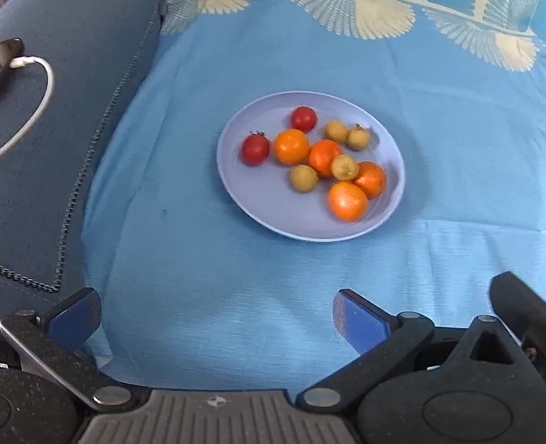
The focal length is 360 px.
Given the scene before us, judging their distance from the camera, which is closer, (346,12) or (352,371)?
(352,371)

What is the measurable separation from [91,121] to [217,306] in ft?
0.743

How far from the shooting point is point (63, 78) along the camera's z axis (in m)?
0.272

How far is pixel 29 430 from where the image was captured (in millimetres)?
42

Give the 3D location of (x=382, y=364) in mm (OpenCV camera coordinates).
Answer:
(26, 33, 75)

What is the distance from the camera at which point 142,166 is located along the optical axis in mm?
362

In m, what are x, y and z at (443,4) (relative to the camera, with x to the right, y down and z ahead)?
(0.356, -0.415, 0.552)

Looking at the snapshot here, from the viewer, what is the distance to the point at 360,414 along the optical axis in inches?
2.30

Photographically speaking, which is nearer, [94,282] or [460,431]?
[460,431]

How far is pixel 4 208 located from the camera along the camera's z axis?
205 mm

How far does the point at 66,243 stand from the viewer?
0.917ft

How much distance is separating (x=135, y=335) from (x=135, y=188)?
153 millimetres

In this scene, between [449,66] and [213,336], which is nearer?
[213,336]

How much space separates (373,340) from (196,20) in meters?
0.532

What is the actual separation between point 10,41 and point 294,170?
0.984 feet

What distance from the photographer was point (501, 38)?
52.6 centimetres

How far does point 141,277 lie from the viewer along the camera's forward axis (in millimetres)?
305
